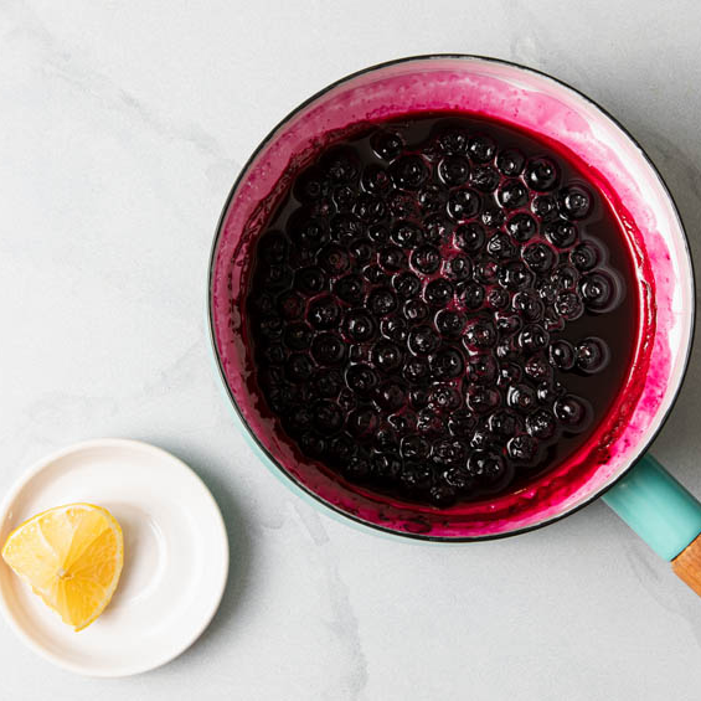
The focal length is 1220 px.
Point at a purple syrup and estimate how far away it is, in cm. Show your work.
Position in the image: (441, 310)
Edge pixels: (333, 470), (552, 150)
Apparent span = sqrt((552 - 333)^2 + (470 - 150)^2) = 388 px
Physical span: about 13.8 cm
Distance = focal length * physical span / apparent span = 1220 * 13.8 / 388 = 43.4 cm
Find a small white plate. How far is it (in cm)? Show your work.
Position in the image: (150, 563)
Edge pixels: (116, 675), (128, 442)
Apparent span = sqrt((128 - 116)^2 + (675 - 442)^2) = 233 px
Physical span: about 9.1 cm
Distance = focal length * physical span / apparent span = 1220 * 9.1 / 233 = 47.6 cm
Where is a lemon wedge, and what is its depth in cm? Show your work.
Position in the image: (68, 560)
Edge pixels: (39, 514), (102, 612)
Apparent span = sqrt((102 - 39)^2 + (612 - 514)^2) = 117 px
Physical span: about 4.4 cm
Distance = focal length * physical span / apparent span = 1220 * 4.4 / 117 = 45.9 cm
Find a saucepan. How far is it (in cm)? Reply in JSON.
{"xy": [635, 402], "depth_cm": 44.2}
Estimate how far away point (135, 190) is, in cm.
47.5
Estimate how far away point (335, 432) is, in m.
0.433
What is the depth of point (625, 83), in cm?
47.9
